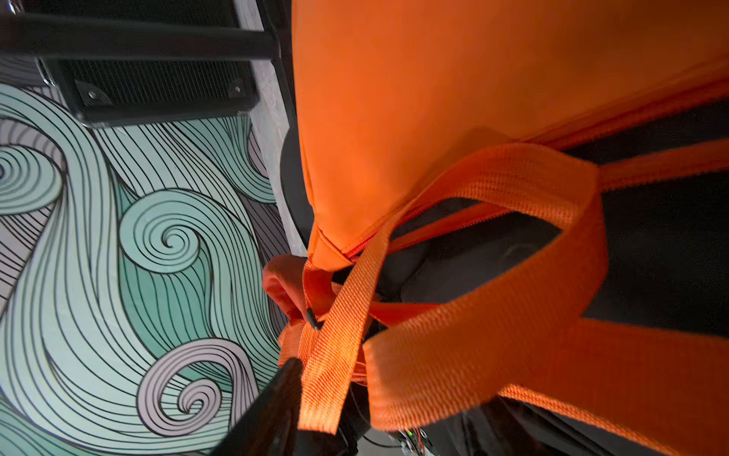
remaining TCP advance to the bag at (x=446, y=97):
47mm.
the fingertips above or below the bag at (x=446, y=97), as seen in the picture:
Below.
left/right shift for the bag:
28mm to the right.
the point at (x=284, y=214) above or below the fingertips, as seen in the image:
Above.
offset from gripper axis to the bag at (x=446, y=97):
28mm to the right / 85mm up.
